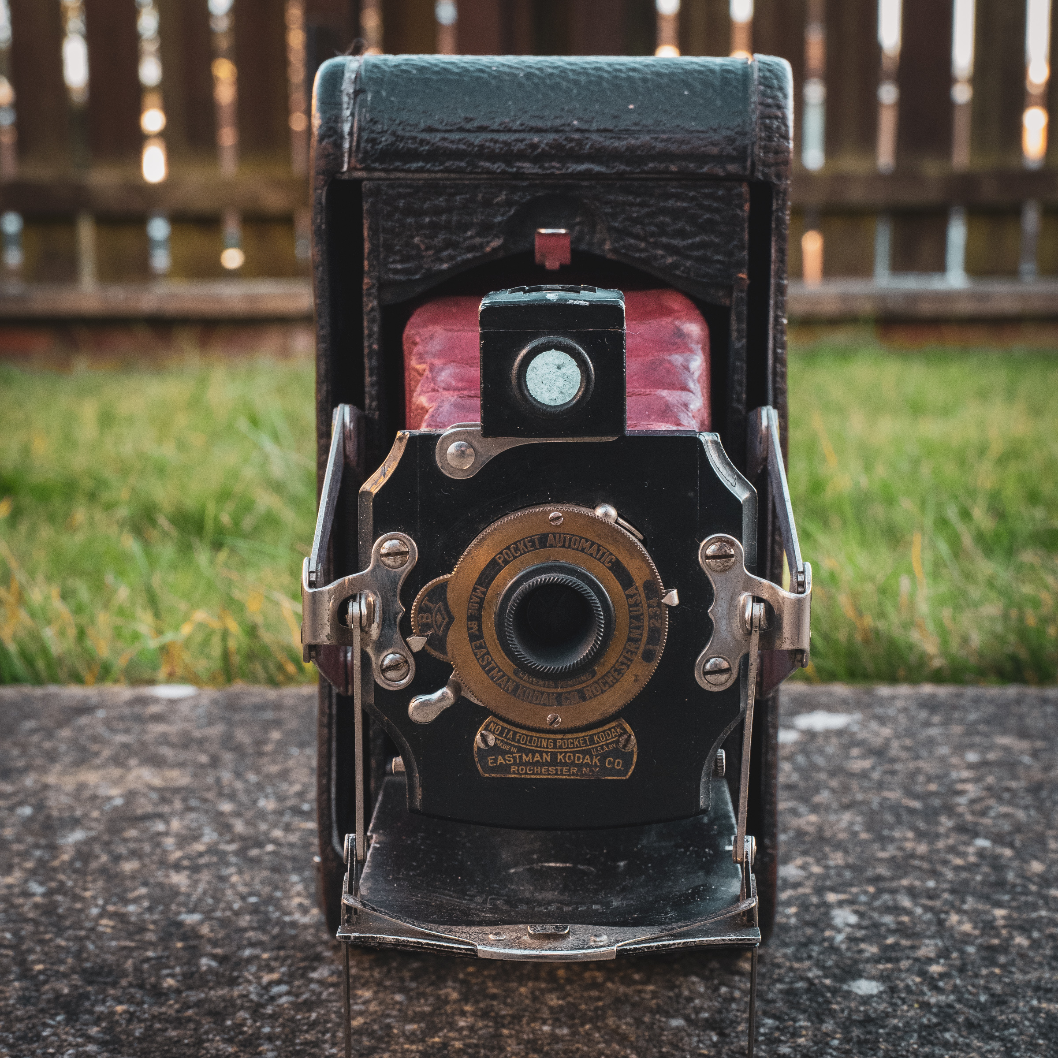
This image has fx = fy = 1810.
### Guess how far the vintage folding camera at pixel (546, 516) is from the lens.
13 in

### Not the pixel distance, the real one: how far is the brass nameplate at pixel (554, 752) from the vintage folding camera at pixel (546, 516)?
2 in

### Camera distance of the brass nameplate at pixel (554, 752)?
14 in

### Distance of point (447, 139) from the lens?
14 in

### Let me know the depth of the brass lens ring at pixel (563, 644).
13 in

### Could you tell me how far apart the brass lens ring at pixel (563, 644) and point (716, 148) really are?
4 in

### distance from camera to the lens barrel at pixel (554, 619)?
13 in

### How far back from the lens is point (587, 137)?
14 in

